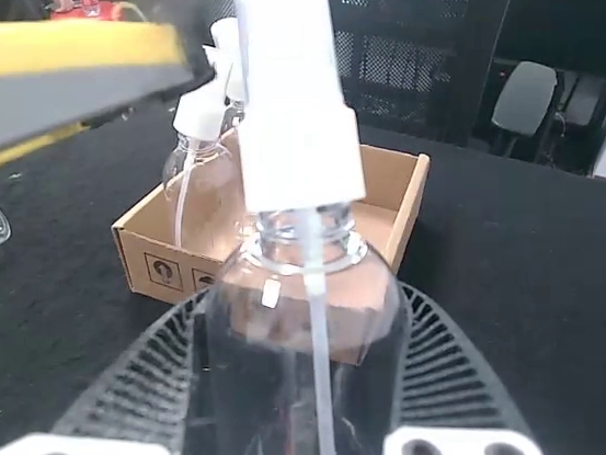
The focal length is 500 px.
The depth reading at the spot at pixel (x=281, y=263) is 9 cm.
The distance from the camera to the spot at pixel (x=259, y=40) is 9 cm.
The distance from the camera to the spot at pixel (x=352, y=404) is 10 cm.
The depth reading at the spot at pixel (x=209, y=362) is 10 cm.
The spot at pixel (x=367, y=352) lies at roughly 10 cm from the camera.
